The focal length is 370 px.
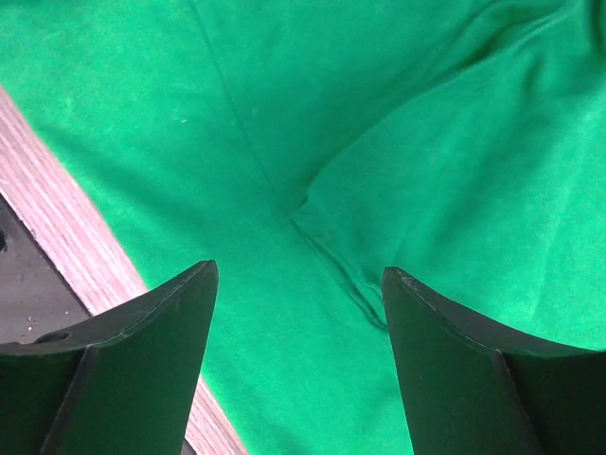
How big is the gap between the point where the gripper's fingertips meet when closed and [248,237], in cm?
4.7

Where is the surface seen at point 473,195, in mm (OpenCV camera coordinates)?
(82, -15, 179)

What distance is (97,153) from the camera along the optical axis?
0.559ft

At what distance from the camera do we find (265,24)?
157 millimetres

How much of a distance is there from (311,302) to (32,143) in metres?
0.155

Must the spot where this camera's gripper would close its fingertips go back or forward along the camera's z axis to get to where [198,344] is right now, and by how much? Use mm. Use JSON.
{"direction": "back", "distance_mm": 26}

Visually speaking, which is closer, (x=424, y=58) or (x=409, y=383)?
(x=409, y=383)

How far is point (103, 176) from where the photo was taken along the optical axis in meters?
0.174

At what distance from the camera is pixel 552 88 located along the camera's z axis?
0.534 feet

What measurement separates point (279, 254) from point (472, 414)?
0.131 m

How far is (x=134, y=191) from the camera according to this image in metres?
0.177

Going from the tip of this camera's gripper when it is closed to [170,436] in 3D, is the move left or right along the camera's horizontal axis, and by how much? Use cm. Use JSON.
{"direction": "left", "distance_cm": 3.3}

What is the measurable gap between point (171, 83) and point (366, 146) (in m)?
0.091

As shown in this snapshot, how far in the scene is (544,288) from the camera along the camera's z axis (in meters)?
0.204

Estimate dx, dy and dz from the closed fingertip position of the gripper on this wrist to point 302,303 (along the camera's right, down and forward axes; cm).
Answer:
(0.2, 2.3, 5.0)

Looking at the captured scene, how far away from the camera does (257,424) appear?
0.224 m

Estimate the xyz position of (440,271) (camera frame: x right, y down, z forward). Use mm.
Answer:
(71, 23, 193)

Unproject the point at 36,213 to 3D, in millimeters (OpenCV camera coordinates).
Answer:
(-132, -7, 180)

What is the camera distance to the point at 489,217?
17.8 centimetres

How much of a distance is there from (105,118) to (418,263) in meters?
0.166

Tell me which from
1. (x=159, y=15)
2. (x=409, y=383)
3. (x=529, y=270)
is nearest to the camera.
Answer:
(x=409, y=383)

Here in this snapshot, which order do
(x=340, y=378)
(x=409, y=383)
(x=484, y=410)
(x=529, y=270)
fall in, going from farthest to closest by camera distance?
(x=340, y=378) → (x=529, y=270) → (x=409, y=383) → (x=484, y=410)

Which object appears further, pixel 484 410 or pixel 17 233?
pixel 17 233

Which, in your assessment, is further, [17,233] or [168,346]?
[17,233]

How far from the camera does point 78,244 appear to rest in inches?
7.33

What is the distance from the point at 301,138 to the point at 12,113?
0.131 meters

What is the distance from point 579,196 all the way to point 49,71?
0.849 feet
